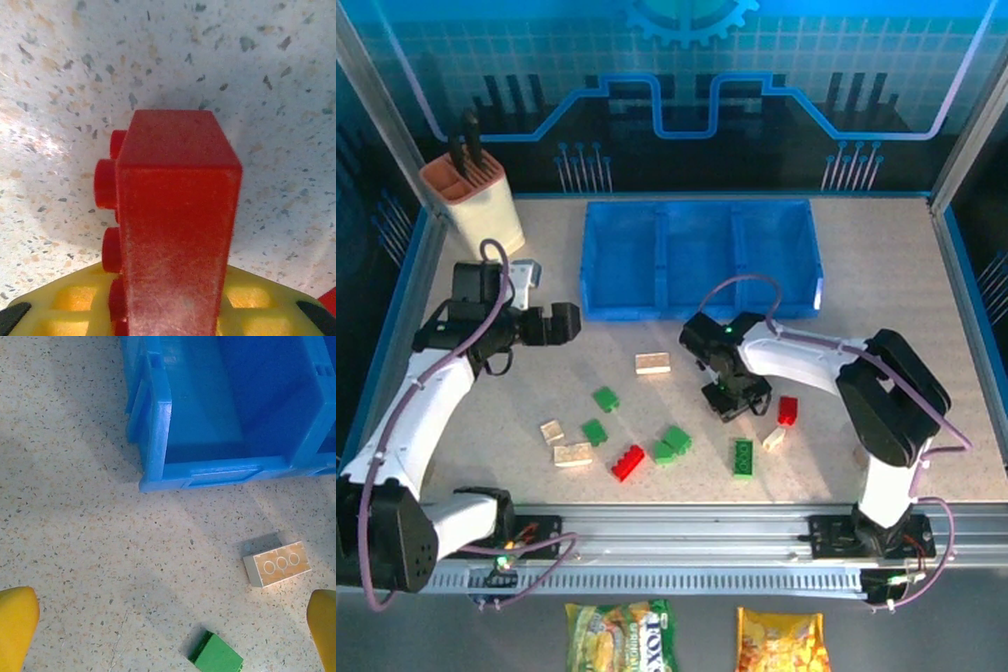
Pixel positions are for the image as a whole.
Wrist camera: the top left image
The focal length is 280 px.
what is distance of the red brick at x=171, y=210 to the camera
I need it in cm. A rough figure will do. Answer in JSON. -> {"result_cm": 5}
